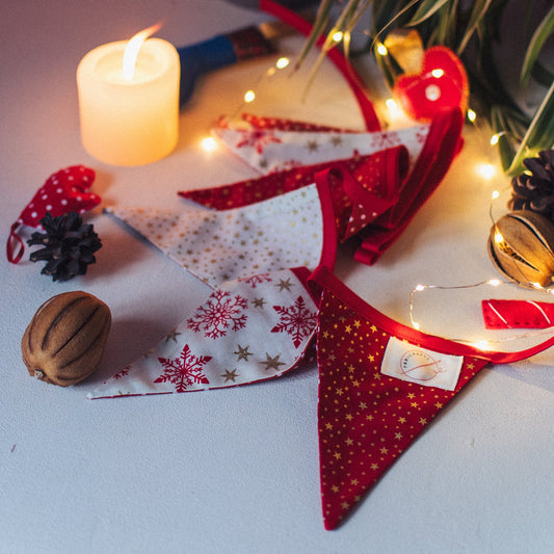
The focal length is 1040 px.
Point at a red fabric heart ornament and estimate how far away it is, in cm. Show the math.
Position in the image: (54, 203)
Opposite edges: (6, 245), (93, 170)
Span in the image = √((93 − 6)² + (245 − 170)²) = 115 px
Physical span ≈ 7.3 cm
Distance = focal length × physical span / span in the image = 1040 × 7.3 / 115 = 66.0 cm
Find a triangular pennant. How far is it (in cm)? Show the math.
Position in the image: (373, 393)
Opposite edges: (336, 526), (390, 320)
Span in the image = √((390 − 336)² + (526 − 320)²) = 213 px
Physical span ≈ 12.1 cm
Distance = focal length × physical span / span in the image = 1040 × 12.1 / 213 = 59.1 cm
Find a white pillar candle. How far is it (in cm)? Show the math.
Position in the image: (129, 103)
Opposite edges: (123, 164), (146, 41)
Span in the image = √((146 − 123)² + (164 − 41)²) = 125 px
Physical span ≈ 8.3 cm
Distance = focal length × physical span / span in the image = 1040 × 8.3 / 125 = 69.1 cm
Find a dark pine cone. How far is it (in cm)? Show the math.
Position in the image: (64, 245)
Opposite edges: (61, 280), (70, 212)
Span in the image = √((70 − 61)² + (280 − 212)²) = 69 px
Physical span ≈ 4.1 cm
Distance = focal length × physical span / span in the image = 1040 × 4.1 / 69 = 61.8 cm
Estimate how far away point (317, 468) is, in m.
0.561
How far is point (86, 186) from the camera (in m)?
0.686
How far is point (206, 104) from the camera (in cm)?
76.7
